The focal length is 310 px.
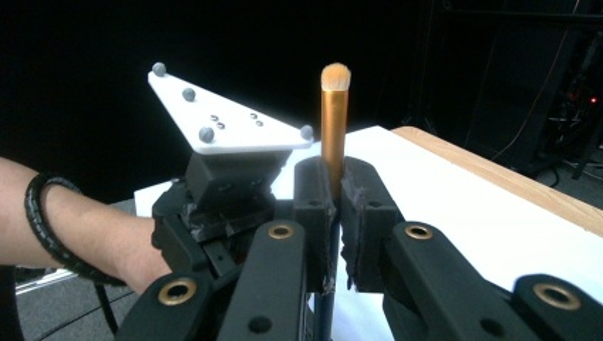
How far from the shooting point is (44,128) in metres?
0.90

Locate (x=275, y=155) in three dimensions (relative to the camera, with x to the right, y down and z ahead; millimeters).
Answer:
(-15, -8, 178)

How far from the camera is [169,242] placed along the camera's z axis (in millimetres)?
161

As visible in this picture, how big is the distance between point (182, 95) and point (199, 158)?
0.112ft

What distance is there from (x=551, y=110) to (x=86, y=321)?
2.09 metres

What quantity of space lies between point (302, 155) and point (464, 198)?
283 millimetres

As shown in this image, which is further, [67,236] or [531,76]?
[531,76]

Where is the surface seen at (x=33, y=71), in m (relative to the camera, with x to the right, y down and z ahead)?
(-0.720, -0.265, 0.827)

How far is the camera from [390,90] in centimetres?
152.8

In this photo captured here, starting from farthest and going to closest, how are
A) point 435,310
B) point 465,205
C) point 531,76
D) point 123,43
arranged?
point 531,76 → point 123,43 → point 465,205 → point 435,310

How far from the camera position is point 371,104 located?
1.52 m

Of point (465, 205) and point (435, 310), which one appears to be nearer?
point (435, 310)

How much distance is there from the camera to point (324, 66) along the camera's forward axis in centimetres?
128.1

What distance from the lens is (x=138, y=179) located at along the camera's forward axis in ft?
3.56

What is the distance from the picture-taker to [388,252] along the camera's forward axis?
7.2 centimetres

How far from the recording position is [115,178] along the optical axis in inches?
41.58

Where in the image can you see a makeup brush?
(332, 121)

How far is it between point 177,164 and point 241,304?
3.834ft
